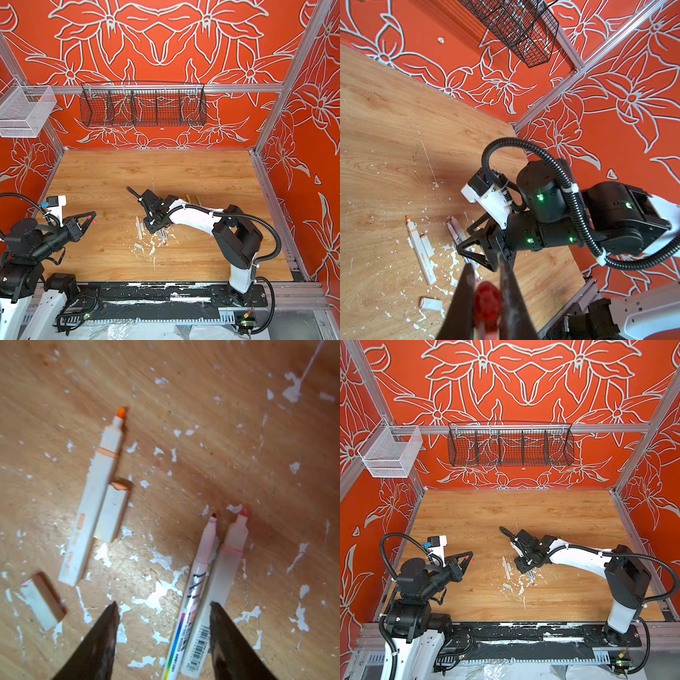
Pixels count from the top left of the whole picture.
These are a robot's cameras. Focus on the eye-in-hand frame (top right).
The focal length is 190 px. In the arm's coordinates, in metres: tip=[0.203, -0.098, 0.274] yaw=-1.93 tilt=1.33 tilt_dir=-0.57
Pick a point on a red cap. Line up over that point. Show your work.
Red cap: at (488, 300)
Spot straight below the gripper: (344, 332)
Gap right in the image ≈ -0.006 m (as if seen from straight overhead; perspective puts the point's pixel right of the landing spot)
Gap up in the image ≈ -0.013 m (as if seen from straight overhead; perspective puts the point's pixel above the landing spot)
Image right, in the arm's axes = (cos(yaw), sin(yaw)) = (cos(-1.93), sin(-1.93)) = (-0.352, -0.936)
Image up, in the arm's axes = (-sin(yaw), cos(yaw)) = (0.936, -0.352)
Move = gap right × image right + gap up × image up = -0.006 × (-0.352, -0.936) + (-0.013) × (0.936, -0.352) = (-0.010, 0.010) m
New position = tip + move = (0.203, -0.098) + (-0.010, 0.010) = (0.193, -0.088) m
Distance to move = √((-0.010)² + 0.010²) = 0.014 m
Lined up before moving (within 0.02 m)? 0.014 < 0.02, so yes
